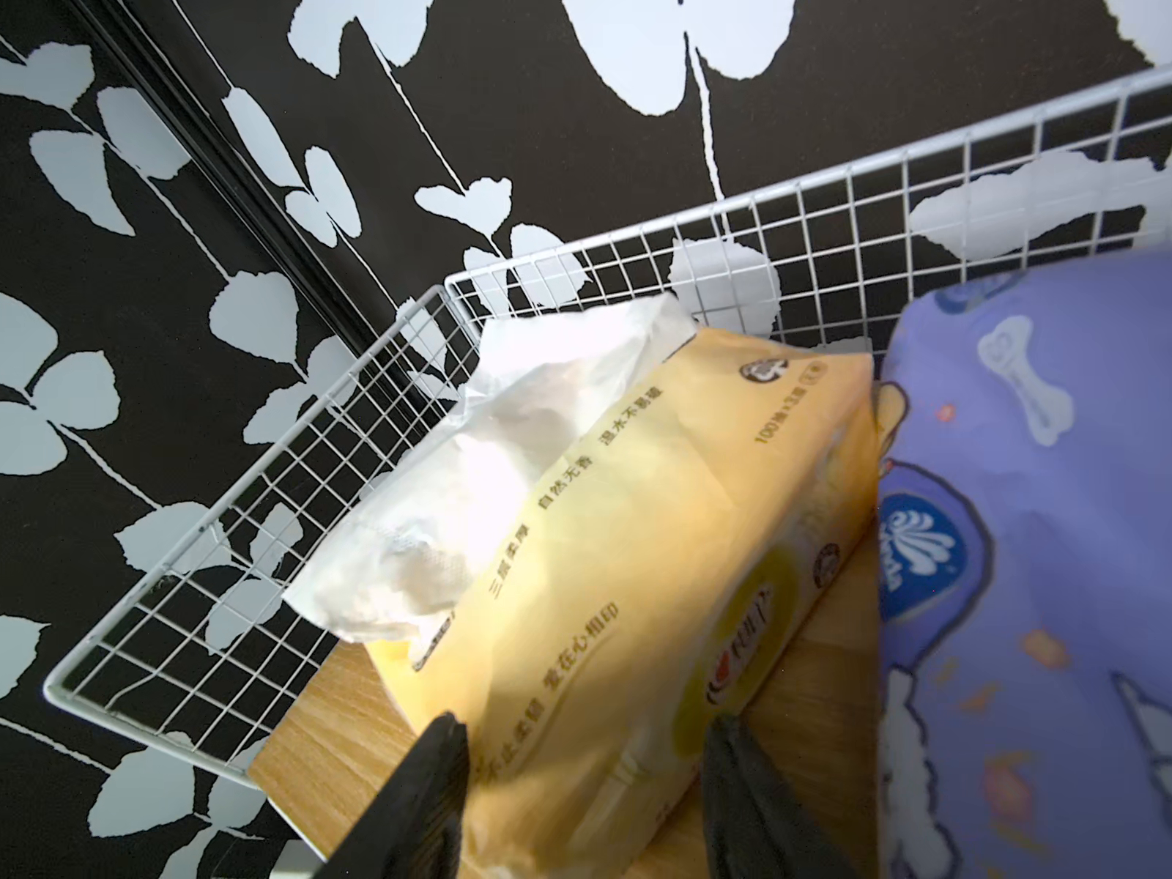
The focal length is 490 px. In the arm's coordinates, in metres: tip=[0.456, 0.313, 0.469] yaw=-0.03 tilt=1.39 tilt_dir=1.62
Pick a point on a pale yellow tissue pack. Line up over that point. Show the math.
Pale yellow tissue pack: at (627, 549)
Going straight down, the gripper lands at: (581, 732)
Offset right in the picture ≈ 0.017 m
Offset up in the picture ≈ 0.025 m
Picture right, in the arm's axes = (cos(yaw), sin(yaw)) = (cos(-0.03), sin(-0.03)) = (1.000, -0.030)
Picture up, in the arm's axes = (-sin(yaw), cos(yaw)) = (0.030, 1.000)
Move = offset right × picture right + offset up × picture up = 0.017 × (1.000, -0.030) + 0.025 × (0.030, 1.000) = (0.018, 0.024) m
Target = tip + move = (0.456, 0.313) + (0.018, 0.024) = (0.474, 0.337) m
Distance to move = √(0.018² + 0.024²) = 0.030 m
Lined up already (within 0.02 m)? 0.030 ≥ 0.02, so no
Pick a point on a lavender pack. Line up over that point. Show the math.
Lavender pack: at (1101, 533)
Going straight down, the gripper lands at: (581, 732)
Offset right in the picture ≈ 0.087 m
Offset up in the picture ≈ 0.006 m
Picture right, in the arm's axes = (cos(yaw), sin(yaw)) = (cos(-0.03), sin(-0.03)) = (1.000, -0.030)
Picture up, in the arm's axes = (-sin(yaw), cos(yaw)) = (0.030, 1.000)
Move = offset right × picture right + offset up × picture up = 0.087 × (1.000, -0.030) + 0.006 × (0.030, 1.000) = (0.087, 0.003) m
Target = tip + move = (0.456, 0.313) + (0.087, 0.003) = (0.543, 0.316) m
Distance to move = √(0.087² + 0.003²) = 0.087 m
Lined up already (within 0.02 m)? 0.087 ≥ 0.02, so no
